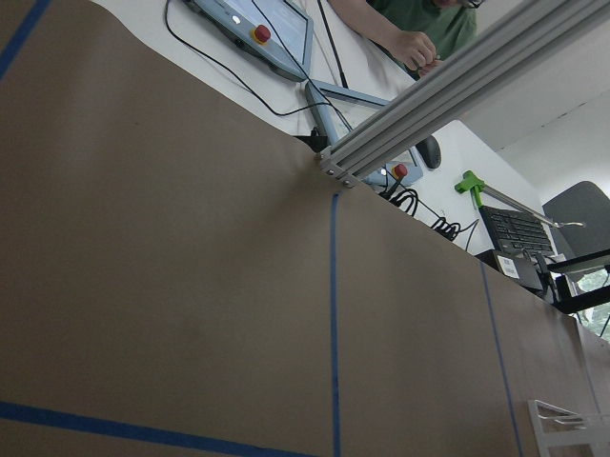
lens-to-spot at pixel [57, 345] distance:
325 mm
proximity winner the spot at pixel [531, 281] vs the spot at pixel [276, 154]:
the spot at pixel [276, 154]
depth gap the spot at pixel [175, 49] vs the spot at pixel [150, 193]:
268 mm
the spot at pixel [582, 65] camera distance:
2109 mm
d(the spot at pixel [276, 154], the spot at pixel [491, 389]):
539 mm
